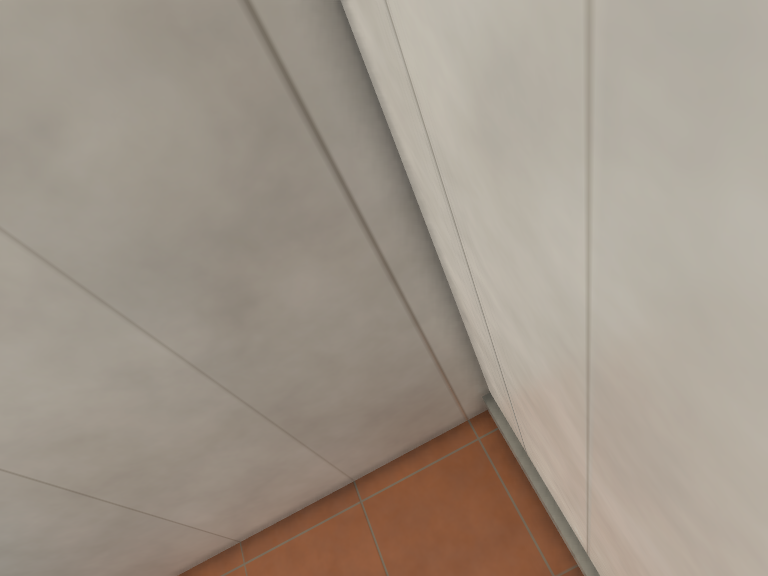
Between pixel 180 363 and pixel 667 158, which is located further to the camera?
pixel 180 363

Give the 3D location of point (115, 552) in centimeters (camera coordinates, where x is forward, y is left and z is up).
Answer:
(102.1, 52.2, -51.4)

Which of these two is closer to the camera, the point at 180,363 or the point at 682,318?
the point at 682,318

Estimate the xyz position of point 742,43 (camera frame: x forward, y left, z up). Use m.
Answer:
(0.097, -0.066, 0.045)

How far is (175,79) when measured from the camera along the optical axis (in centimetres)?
44.6

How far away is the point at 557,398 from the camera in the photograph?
444 mm

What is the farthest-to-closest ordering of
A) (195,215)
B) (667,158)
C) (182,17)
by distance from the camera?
(195,215), (182,17), (667,158)

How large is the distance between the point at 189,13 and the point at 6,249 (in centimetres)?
28.4

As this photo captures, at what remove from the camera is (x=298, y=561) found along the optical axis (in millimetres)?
1153

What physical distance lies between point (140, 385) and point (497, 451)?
2.501ft

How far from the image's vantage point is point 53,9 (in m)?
0.381

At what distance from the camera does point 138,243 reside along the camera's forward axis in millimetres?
547

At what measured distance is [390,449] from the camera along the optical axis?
1162 mm

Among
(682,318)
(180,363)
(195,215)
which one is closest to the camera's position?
(682,318)

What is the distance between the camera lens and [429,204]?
56.9 cm

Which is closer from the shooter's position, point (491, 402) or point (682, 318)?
point (682, 318)

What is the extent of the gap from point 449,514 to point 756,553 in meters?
0.972

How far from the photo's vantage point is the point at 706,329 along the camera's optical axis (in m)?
0.160

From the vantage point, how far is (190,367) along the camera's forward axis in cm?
71.6

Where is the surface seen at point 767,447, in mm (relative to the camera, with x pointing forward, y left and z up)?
(161, -118, -49)

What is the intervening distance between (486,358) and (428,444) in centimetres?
44.4

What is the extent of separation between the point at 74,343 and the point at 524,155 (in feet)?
1.905

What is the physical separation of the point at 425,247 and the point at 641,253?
1.804ft
